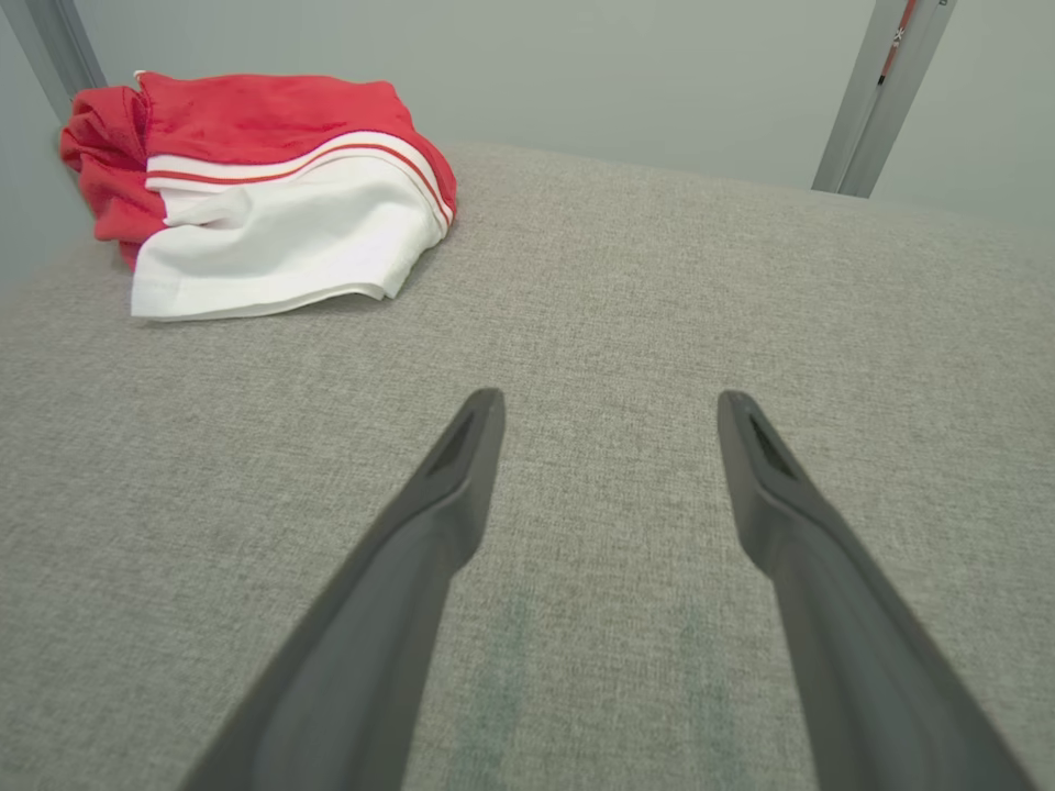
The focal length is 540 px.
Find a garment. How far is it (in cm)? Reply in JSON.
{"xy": [269, 188], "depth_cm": 21.8}
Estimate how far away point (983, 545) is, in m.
0.17
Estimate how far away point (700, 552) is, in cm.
16.0
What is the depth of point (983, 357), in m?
0.23
